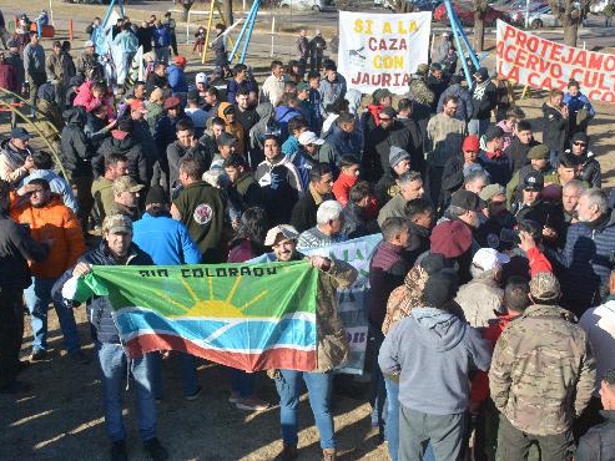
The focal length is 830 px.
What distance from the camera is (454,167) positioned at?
31.2ft

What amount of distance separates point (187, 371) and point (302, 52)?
16.8m

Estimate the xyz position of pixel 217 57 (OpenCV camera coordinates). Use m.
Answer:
(-2.11, -4.07, 19.57)

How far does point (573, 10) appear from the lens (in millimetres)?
23439

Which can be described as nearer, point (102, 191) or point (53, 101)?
point (102, 191)

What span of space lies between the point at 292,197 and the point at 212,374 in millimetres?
2192

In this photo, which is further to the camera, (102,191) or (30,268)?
(102,191)

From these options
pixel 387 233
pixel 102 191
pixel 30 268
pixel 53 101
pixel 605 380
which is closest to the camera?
pixel 605 380

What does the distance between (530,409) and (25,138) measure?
684 cm

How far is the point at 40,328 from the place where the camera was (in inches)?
305

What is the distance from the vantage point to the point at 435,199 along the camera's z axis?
11189mm

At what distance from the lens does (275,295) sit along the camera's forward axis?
597 centimetres

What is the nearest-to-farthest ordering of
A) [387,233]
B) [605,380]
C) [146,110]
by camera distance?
[605,380] < [387,233] < [146,110]

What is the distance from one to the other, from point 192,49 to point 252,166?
67.8ft

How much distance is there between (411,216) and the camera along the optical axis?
7.05m

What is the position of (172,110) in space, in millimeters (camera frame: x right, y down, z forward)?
(-1777, -1589, 10990)

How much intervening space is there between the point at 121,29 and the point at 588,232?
626 inches

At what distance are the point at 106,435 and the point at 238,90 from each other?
7.71 meters

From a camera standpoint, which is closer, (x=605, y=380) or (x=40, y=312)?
(x=605, y=380)

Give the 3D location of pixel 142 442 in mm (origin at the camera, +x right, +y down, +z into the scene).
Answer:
(-1281, 1656, 6489)

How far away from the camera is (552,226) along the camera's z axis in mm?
7986

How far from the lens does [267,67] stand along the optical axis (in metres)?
26.7

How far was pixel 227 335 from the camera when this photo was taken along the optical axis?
6.16 metres
